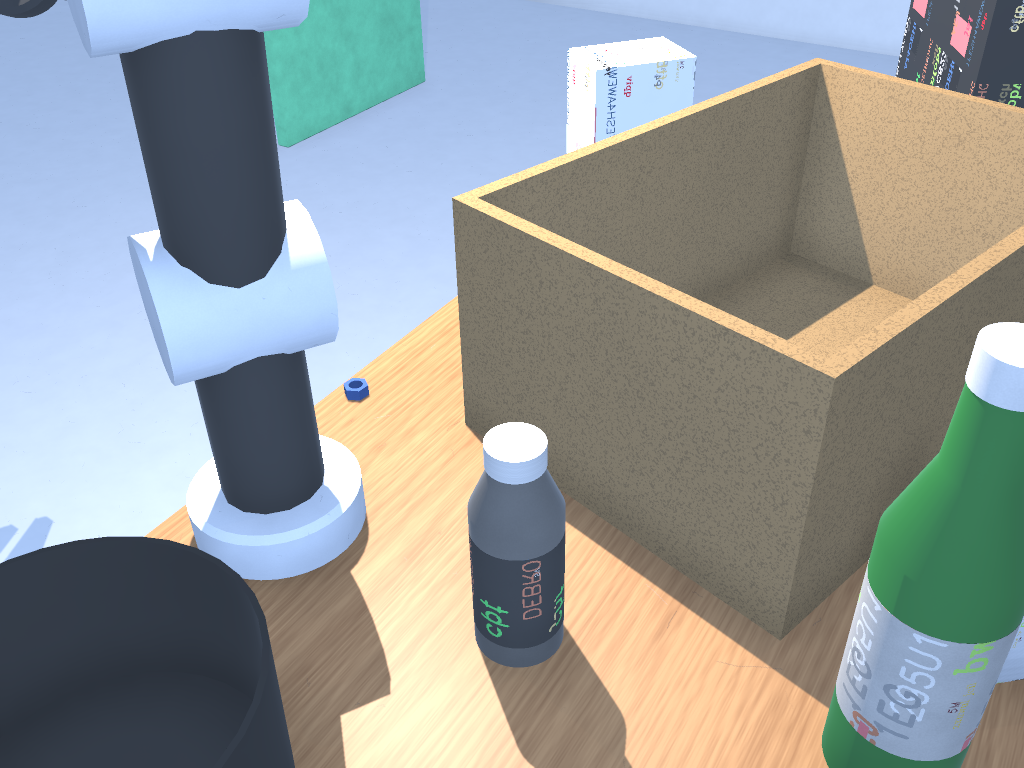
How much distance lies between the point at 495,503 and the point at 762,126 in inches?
17.40

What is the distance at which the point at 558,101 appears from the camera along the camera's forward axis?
3.214 m

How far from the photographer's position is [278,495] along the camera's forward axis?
21.74 inches

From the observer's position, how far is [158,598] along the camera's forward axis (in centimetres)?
47.6

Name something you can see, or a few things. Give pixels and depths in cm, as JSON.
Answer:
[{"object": "bottle", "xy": [941, 584], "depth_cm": 36.3}]

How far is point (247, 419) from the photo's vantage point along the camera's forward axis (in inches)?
20.42

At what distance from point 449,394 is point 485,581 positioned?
0.811ft

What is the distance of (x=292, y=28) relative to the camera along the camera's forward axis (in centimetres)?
279.6

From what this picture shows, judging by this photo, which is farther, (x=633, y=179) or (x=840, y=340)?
(x=840, y=340)

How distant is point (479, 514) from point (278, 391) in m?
0.134

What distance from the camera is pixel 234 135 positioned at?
420 millimetres

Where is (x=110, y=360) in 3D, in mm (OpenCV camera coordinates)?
(-820, -48, 2001)

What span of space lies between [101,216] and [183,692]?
7.655 feet

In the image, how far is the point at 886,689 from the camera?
1.324 feet

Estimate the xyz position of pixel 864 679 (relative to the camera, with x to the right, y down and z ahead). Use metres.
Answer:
(0.149, 0.125, 0.413)

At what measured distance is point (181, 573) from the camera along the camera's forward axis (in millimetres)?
462

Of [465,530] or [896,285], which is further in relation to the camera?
[896,285]
